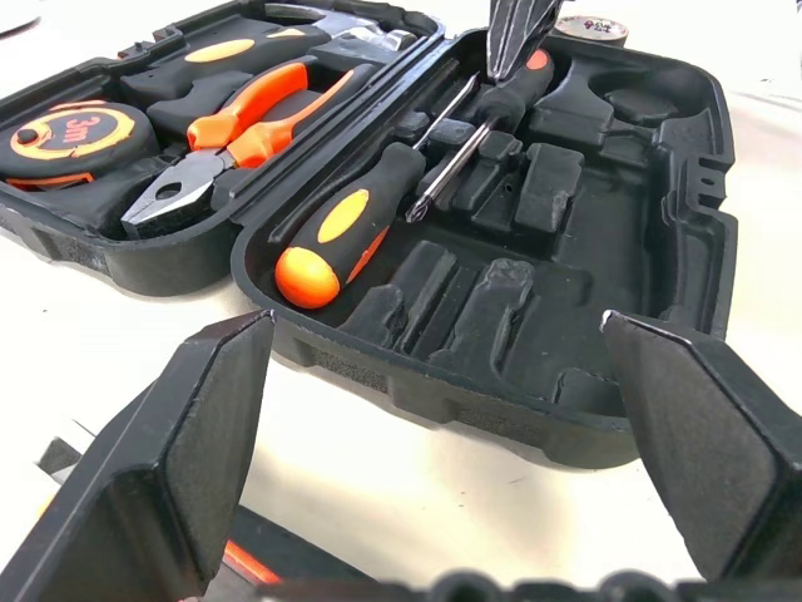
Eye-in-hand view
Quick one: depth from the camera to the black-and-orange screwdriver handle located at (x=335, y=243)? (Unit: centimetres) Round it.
16 centimetres.

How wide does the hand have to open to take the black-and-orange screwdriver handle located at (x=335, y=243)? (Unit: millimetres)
23 millimetres.

